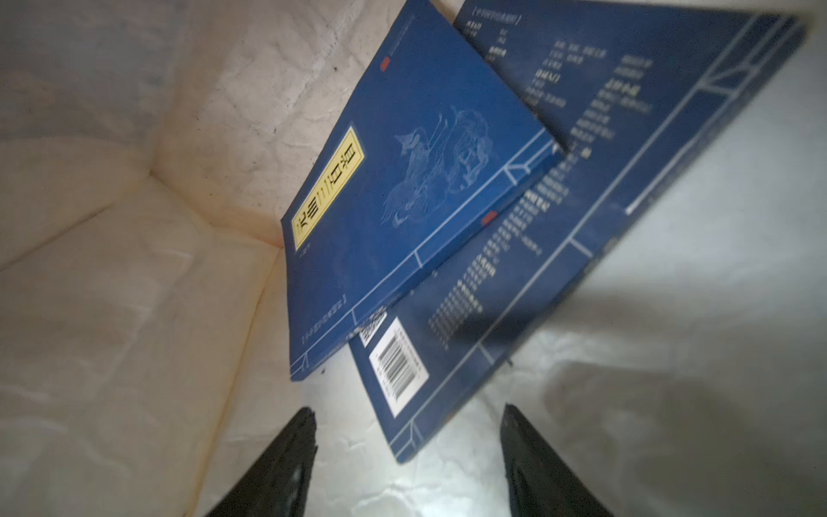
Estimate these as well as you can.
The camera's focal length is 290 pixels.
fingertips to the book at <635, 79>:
13.0 centimeters
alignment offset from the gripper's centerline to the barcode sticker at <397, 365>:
left by 0.6 centimeters, down by 2.5 centimeters
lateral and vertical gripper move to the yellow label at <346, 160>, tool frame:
left by 4.5 centimeters, up by 5.4 centimeters
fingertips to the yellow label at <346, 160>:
16.2 centimeters
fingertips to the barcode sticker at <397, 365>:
5.4 centimeters
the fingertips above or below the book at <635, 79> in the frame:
below
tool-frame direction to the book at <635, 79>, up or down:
up
